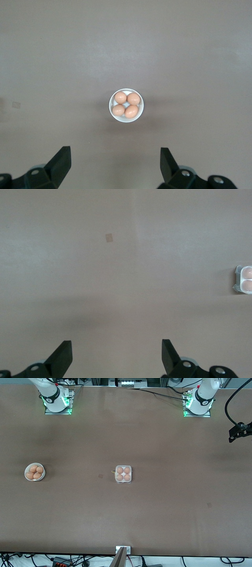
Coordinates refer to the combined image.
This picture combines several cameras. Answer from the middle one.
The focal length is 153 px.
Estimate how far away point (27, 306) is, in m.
0.581
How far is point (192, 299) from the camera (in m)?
0.589
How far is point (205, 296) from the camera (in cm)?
58.8
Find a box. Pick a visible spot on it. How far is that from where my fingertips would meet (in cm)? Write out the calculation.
Where the fingertips would meet: at (117, 342), depth ≈ 16.4 cm
Box: at (244, 279), depth ≈ 55.2 cm
Forward = object depth - fingertip depth = 55.2 - 16.4 = 38.8 cm
Right of the fingertips ≈ 43.8 cm
Down from the fingertips ≈ -8.1 cm
Total distance = √(forward² + right² + down²) = √(38.8² + 43.8² + (-8.1)²) = 59.1 cm
